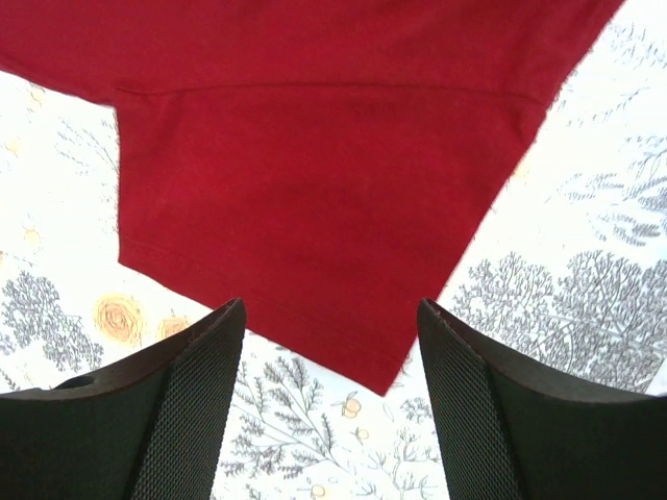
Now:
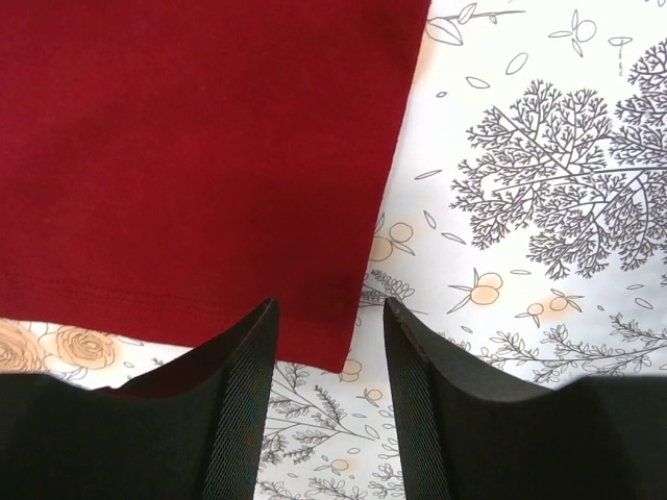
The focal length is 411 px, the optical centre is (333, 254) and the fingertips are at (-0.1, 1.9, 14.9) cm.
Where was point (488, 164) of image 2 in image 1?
[477, 290]
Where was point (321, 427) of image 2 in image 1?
[315, 451]
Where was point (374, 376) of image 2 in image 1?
[367, 418]
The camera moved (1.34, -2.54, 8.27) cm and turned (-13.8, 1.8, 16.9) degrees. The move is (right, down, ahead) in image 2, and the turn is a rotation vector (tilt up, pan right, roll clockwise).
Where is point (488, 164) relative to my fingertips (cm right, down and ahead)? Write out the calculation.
Match in image 1: (477, 290)
Lens distortion: small
Corrected for the turn = (477, 290) rotated by (13.8, -1.8, -16.9) degrees = (455, 150)
Parallax in x = 455 - 488 = -33 px
Pixels from centre = 455 - 333 = 122 px
Depth = (focal length × move right - pixels from centre × move ahead) / parallax = (411 × 1.34 - 122 × 8.27) / (-33) = (550.74 - 1008.94) / (-33) = -458.2 / (-33) = 13.9 cm
Right of the camera = (x - centre x) × depth / focal length = (488 - 333) × 13.9 / 411 = 5.2 cm
Down from the camera = (y - centre y) × depth / focal length = (164 - 254) × 13.9 / 411 = -3.0 cm
From the fingertips = (right, down, depth) - fingertips = (5.2, -3.0, 13.9) - (-0.1, 1.9, 14.9) = (5.3, -4.9, -1.0) cm
Between the fingers? no
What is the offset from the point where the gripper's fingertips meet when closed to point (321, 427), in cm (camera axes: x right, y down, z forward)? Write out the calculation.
Match in image 1: (315, 451)
Lens distortion: small
Corrected for the turn = (315, 451) rotated by (13.8, -1.8, -16.9) degrees = (344, 340)
Parallax in y = 340 - 427 = -87 px
Pixels from centre = 340 - 254 = 86 px
Depth = (focal length × move down - pixels from centre × move ahead) / parallax = (411 × (-2.54) - 86 × 8.27) / (-87) = (-1043.94 - 711.22) / (-87) = -1755.16 / (-87) = 20.2 cm
Right of the camera = (x - centre x) × depth / focal length = (321 - 333) × 20.2 / 411 = -0.6 cm
Down from the camera = (y - centre y) × depth / focal length = (427 - 254) × 20.2 / 411 = 8.5 cm
From the fingertips = (right, down, depth) - fingertips = (-0.6, 8.5, 20.2) - (-0.1, 1.9, 14.9) = (-0.5, 6.6, 5.3) cm
Between the fingers? no
